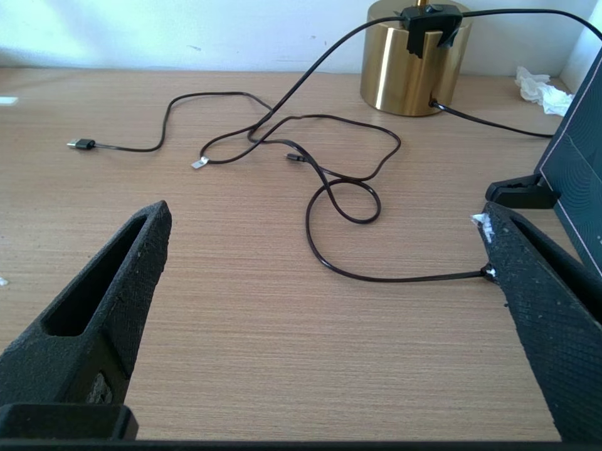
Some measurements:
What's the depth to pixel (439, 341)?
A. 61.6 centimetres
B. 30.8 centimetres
B.
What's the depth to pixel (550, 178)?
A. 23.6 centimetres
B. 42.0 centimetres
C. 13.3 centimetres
B.
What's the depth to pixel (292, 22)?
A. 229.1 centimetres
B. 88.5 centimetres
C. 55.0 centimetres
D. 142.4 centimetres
C.
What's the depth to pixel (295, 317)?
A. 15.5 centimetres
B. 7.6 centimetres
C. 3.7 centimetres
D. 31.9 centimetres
D.
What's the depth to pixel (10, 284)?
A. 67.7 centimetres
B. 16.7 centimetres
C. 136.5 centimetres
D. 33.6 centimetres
D.
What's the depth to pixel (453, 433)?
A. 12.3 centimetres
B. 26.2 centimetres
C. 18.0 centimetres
B.
